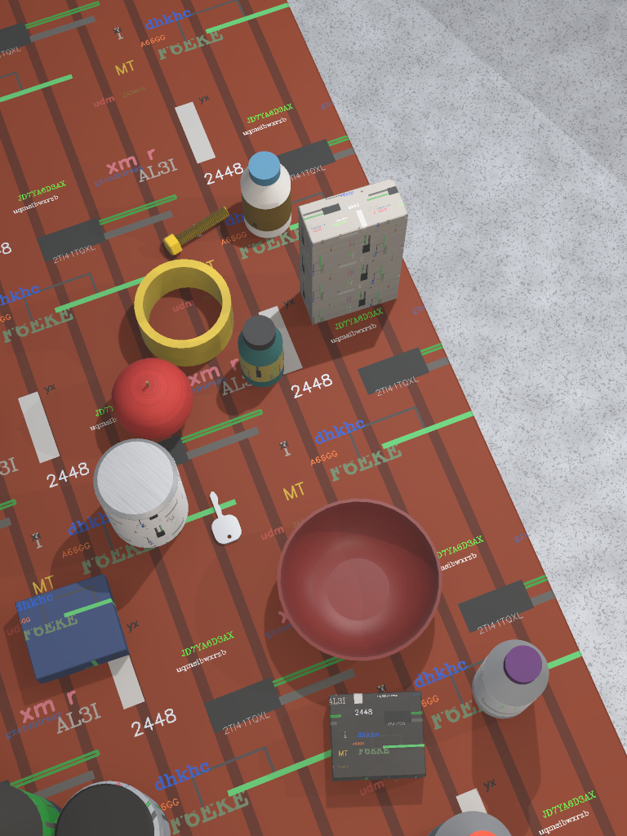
Do you think the bottle at (260,352) or pixel (260,0) is closer to the camera? Answer in a sentence.
The nearer one is the bottle at (260,352).
Do you think the bowl at (359,580) or pixel (490,21) is closer to the camera? Answer in a sentence.
The nearer one is the bowl at (359,580).
Do you think pixel (388,585) or pixel (509,398) is closer to the camera? Answer in a sentence.
The nearer one is pixel (388,585).
Do you think pixel (624,504) or pixel (159,453) is closer to the camera? Answer in a sentence.
The nearer one is pixel (159,453).
